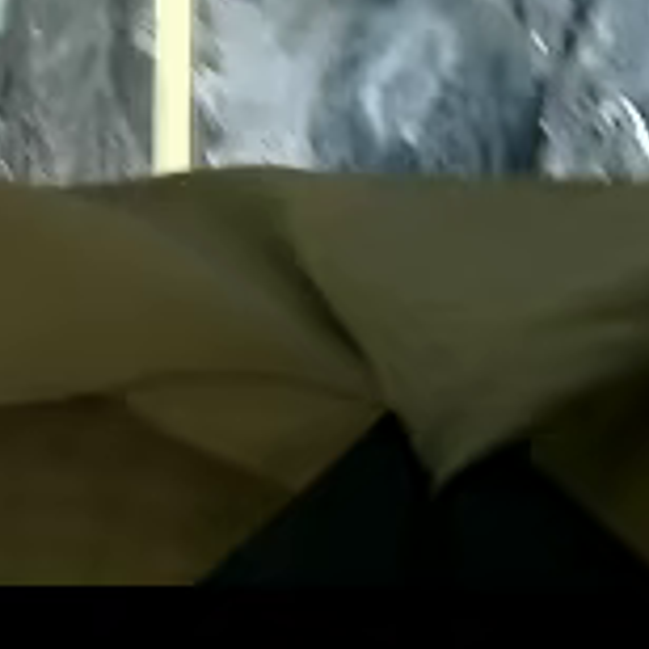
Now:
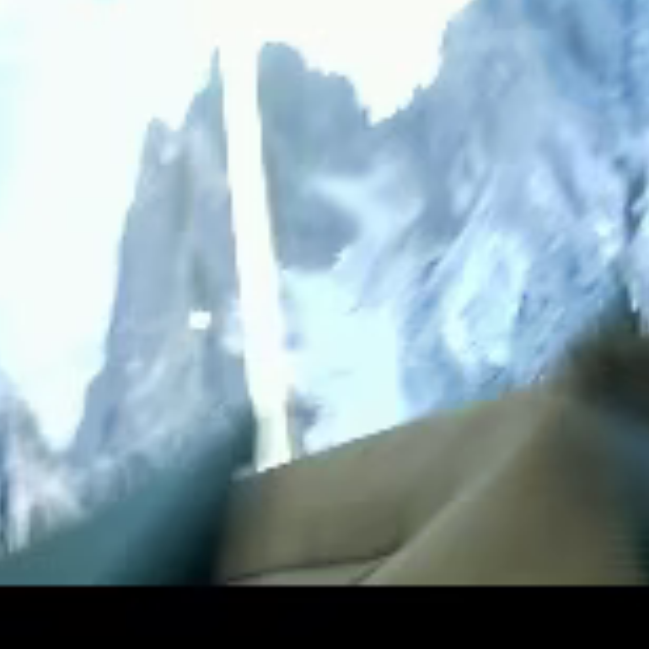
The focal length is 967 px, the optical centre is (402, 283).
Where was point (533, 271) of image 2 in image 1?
[461, 63]
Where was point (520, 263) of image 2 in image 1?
[451, 51]
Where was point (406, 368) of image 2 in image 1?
[317, 121]
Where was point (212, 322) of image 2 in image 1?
[124, 14]
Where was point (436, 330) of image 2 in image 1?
[354, 93]
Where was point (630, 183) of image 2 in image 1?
[578, 3]
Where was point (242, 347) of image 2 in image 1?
[154, 54]
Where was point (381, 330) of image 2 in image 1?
[300, 81]
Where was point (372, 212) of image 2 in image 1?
out of view
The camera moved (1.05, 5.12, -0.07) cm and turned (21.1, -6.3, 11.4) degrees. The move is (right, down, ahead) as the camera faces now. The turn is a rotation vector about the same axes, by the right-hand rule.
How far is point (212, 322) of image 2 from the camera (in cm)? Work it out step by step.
Same point in image 1: (124, 14)
Lens distortion: small
Corrected for the turn = (124, 14) rotated by (-21.1, 6.3, -11.4) degrees = (231, 424)
Shift in y = 424 − 322 = 102 px
Pixels from centre = 424 − 283 = 141 px
Depth = (focal length × move down − pixels from centre × move ahead) / shift = (967 × 5.12 − 141 × (-0.07)) / 102 = (4951.04 − (-9.87)) / 102 = 4960.91 / 102 = 48.6 cm
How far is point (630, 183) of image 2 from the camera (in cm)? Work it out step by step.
Same point in image 1: (578, 3)
Lens distortion: small
Corrected for the turn = (578, 3) rotated by (-21.1, 6.3, -11.4) degrees = (658, 324)
Shift in y = 324 − 183 = 141 px
Pixels from centre = 324 − 283 = 41 px
Depth = (focal length × move down − pixels from centre × move ahead) / shift = (967 × 5.12 − 41 × (-0.07)) / 141 = (4951.04 − (-2.87)) / 141 = 4953.91 / 141 = 35.1 cm
